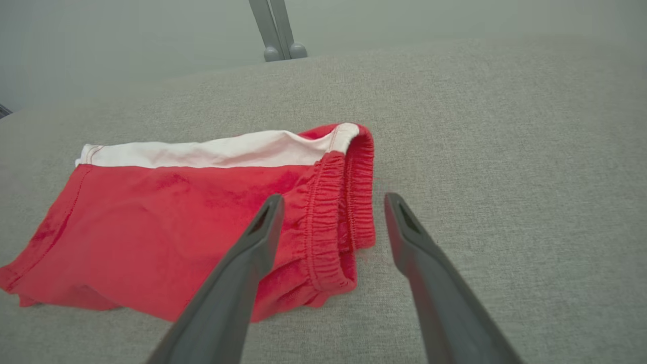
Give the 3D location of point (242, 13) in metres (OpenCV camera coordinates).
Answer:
(-0.180, -0.373, 0.546)

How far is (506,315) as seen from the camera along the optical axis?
0.155 m

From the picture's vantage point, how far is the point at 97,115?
0.333 meters

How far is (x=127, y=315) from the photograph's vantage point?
0.184 meters

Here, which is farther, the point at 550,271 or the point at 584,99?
the point at 584,99

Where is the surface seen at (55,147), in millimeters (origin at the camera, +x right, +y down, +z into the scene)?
(-346, -43, 306)

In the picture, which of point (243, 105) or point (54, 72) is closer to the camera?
point (243, 105)

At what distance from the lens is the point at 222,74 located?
351 mm

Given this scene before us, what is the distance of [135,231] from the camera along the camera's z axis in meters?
0.188

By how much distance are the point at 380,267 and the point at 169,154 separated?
20.7 centimetres

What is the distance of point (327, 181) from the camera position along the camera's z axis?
140mm

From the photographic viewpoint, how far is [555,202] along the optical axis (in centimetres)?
18.7

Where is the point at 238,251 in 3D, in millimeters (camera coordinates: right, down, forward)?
(-27, 22, 78)

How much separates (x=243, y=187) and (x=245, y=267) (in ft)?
0.397

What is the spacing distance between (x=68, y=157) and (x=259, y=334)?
1.047ft

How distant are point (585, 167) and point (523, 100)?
0.283 feet

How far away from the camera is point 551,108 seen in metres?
0.238

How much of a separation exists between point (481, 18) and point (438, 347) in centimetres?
70.5

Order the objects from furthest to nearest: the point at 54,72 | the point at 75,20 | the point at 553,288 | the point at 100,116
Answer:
the point at 54,72 > the point at 75,20 > the point at 100,116 > the point at 553,288

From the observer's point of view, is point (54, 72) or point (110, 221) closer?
point (110, 221)

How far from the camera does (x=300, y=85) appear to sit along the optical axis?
0.999 ft

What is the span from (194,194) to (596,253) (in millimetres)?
299

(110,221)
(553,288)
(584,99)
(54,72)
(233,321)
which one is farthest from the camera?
(54,72)
